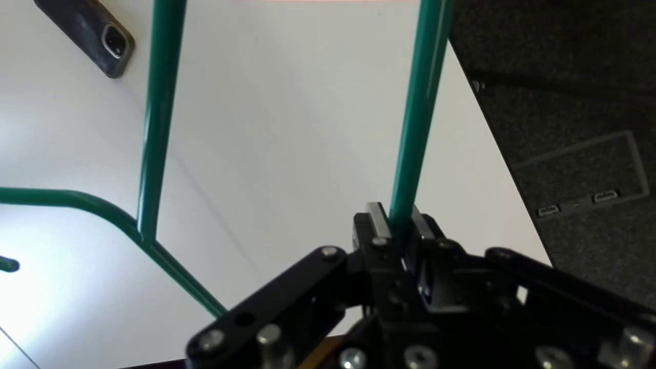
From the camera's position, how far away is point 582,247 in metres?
1.110

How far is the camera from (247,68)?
421mm

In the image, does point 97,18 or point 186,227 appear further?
point 186,227

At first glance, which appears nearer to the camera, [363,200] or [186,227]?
[363,200]

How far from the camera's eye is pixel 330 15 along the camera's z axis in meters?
0.361

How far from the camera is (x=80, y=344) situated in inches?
37.72

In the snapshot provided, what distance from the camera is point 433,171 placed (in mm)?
395

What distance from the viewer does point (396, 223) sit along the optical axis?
15.3 centimetres

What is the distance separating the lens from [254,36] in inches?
15.78

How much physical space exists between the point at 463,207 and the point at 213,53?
1.148 ft

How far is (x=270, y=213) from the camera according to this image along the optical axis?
50.9 centimetres

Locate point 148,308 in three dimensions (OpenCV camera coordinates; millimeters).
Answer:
(-370, 264, 746)

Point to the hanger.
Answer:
(417, 113)

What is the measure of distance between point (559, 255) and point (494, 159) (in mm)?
1015

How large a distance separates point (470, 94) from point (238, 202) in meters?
0.343

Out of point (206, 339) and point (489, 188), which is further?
point (489, 188)

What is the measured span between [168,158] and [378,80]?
342 mm

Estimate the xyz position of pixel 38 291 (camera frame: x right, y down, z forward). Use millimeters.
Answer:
(-736, 279, 909)
